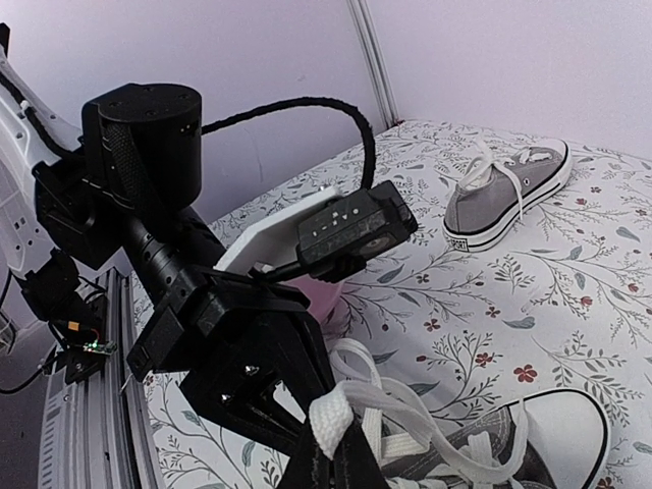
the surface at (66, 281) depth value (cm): 37.7
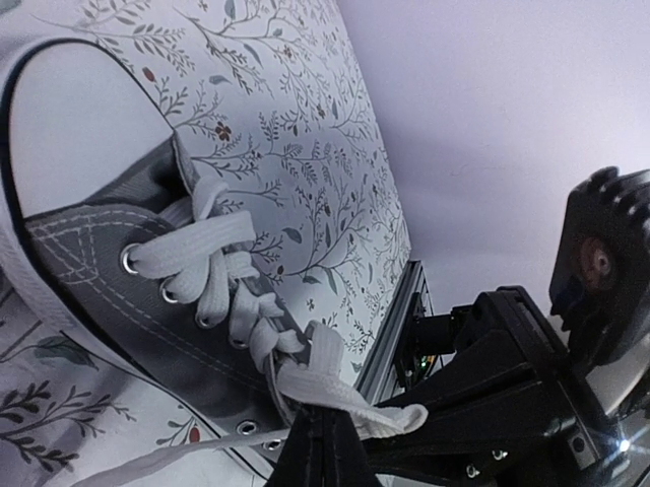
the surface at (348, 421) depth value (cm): 7.8
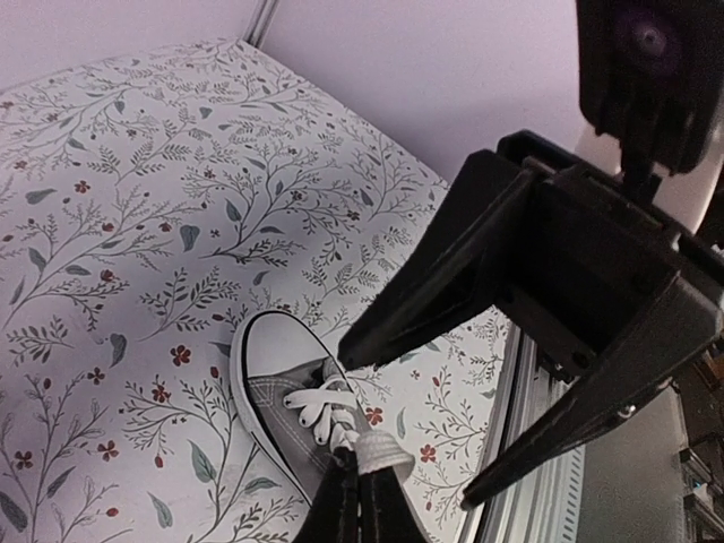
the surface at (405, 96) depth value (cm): 66.7
